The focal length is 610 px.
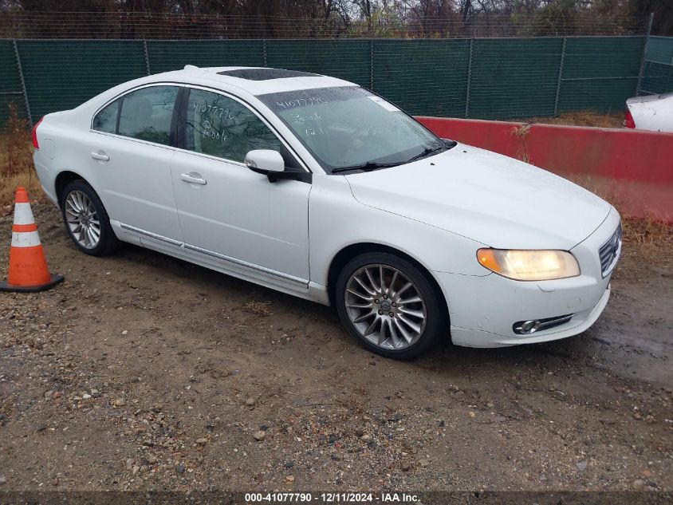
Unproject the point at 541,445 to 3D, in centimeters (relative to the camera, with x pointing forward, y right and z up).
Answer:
(310, 104, -98)

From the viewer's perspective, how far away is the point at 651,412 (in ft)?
11.1

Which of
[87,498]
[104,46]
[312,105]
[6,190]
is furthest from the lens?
[104,46]

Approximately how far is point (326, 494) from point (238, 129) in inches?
103

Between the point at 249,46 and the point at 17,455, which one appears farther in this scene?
the point at 249,46

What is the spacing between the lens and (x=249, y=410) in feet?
11.1

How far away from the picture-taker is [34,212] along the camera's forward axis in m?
6.94

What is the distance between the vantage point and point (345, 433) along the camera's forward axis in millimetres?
3203

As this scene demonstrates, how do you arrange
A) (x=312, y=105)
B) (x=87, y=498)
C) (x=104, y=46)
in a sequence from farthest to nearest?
1. (x=104, y=46)
2. (x=312, y=105)
3. (x=87, y=498)

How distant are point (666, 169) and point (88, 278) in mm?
5487

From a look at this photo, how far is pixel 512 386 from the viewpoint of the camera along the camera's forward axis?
143 inches

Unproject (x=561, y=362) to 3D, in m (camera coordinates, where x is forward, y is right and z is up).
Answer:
(3.88, 1.43, -0.70)

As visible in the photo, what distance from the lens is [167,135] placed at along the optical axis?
15.4ft

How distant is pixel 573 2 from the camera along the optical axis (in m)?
20.5

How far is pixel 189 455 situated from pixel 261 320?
152cm

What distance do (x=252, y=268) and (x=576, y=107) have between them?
1348 cm

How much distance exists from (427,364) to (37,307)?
2.98 meters

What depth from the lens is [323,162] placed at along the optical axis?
402cm

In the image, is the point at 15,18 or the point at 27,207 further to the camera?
the point at 15,18

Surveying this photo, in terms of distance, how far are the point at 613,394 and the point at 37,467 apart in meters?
3.12

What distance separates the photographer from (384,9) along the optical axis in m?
18.5

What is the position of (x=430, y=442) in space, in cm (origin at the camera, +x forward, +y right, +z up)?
(314, 49, -98)

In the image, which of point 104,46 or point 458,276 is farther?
point 104,46
